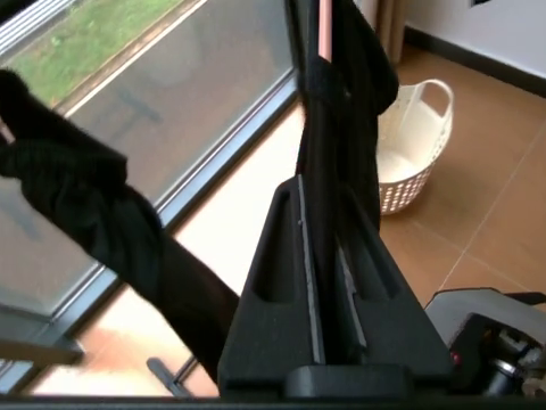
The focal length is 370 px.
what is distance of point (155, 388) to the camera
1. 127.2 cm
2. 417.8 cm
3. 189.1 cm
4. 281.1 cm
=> 1. 127.2 cm
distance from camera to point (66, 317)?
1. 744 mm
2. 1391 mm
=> 2. 1391 mm
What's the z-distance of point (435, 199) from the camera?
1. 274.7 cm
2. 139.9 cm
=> 2. 139.9 cm
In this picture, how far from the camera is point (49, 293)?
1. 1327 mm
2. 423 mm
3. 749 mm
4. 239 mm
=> 1. 1327 mm
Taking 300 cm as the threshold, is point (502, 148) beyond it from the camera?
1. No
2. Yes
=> 1. No
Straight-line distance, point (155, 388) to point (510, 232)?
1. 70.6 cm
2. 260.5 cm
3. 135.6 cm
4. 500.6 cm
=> 3. 135.6 cm
